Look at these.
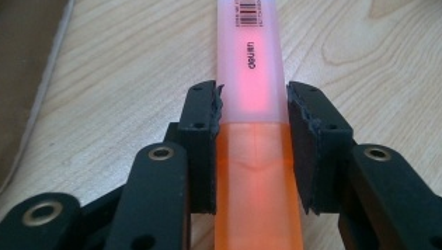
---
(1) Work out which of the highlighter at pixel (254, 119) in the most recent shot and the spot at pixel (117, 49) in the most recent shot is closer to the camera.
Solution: the highlighter at pixel (254, 119) in the most recent shot
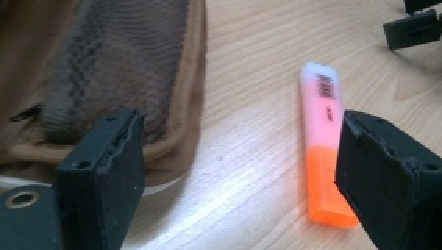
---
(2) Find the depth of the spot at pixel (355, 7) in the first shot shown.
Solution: 6.1 inches
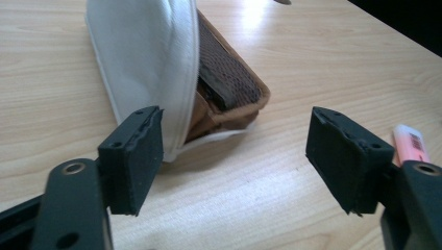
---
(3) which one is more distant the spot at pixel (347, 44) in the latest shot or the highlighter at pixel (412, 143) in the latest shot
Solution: the spot at pixel (347, 44) in the latest shot
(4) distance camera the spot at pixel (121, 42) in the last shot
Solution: 6.4 inches
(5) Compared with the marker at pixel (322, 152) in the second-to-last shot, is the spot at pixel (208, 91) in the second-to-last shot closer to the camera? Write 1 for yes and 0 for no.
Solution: 0
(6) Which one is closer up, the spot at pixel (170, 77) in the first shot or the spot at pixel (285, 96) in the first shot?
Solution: the spot at pixel (285, 96) in the first shot
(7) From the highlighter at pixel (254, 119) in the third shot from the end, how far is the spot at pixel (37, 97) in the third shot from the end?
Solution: 3.4 inches
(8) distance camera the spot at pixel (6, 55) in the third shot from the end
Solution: 4.3 inches
